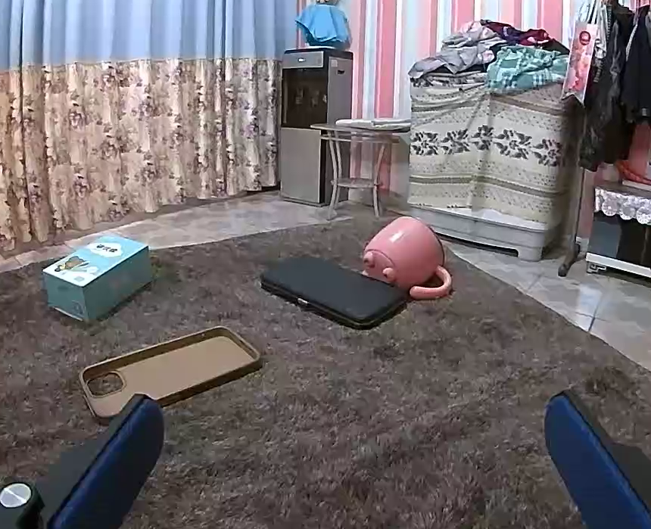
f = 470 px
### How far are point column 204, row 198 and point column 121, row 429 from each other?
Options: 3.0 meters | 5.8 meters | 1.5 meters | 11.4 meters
3.0 meters

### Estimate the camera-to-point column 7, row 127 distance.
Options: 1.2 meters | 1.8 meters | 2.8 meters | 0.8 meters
1.8 meters

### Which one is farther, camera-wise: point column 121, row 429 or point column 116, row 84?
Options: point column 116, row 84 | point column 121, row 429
point column 116, row 84

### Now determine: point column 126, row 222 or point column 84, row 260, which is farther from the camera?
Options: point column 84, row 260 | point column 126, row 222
point column 126, row 222

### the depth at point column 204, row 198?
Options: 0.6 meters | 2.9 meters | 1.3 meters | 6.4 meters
2.9 meters

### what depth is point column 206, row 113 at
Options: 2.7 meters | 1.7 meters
2.7 meters

